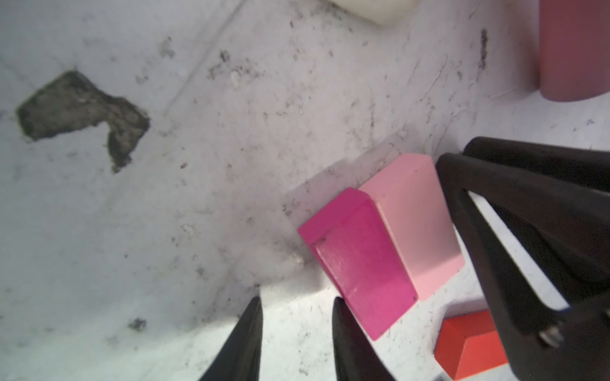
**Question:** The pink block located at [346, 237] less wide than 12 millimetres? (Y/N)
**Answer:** N

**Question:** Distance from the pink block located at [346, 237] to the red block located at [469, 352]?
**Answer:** Around 119 millimetres

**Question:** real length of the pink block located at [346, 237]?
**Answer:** Around 58 millimetres

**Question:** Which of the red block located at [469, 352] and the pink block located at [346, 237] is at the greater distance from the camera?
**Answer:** The red block

